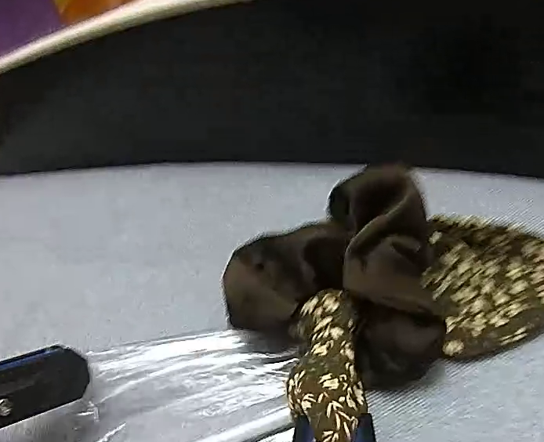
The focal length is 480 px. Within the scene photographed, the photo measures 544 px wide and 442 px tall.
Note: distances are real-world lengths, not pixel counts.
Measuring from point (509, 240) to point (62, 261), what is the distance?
0.737 feet

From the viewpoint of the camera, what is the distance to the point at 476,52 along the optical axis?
0.182 meters

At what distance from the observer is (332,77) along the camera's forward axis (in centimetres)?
22.0

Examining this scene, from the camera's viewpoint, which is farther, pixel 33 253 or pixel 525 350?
pixel 33 253

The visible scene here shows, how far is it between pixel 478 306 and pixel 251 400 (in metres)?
0.083

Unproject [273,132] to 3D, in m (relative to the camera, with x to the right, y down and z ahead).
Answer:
(0.000, -0.048, 0.254)

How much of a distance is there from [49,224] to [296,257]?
0.207 metres

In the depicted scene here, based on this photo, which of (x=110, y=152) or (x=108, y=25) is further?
(x=110, y=152)

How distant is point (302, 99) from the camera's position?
234mm

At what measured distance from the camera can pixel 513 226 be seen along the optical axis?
159 millimetres

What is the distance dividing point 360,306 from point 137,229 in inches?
5.92

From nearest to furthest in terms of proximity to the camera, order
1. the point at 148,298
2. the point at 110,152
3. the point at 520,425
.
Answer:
the point at 520,425 → the point at 148,298 → the point at 110,152

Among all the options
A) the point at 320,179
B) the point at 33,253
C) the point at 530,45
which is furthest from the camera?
the point at 33,253

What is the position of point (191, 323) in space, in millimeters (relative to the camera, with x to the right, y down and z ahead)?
(-33, 40, 188)

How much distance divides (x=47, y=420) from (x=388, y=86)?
205 mm

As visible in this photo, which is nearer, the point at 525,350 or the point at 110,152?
the point at 525,350

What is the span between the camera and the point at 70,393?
153mm

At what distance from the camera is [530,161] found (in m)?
0.201

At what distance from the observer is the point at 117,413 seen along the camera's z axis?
0.162 meters

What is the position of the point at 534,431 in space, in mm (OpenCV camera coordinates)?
(77, 60, 116)

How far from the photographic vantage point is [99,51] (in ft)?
0.877

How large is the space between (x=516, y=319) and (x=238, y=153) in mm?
179

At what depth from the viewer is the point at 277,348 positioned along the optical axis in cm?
16.6
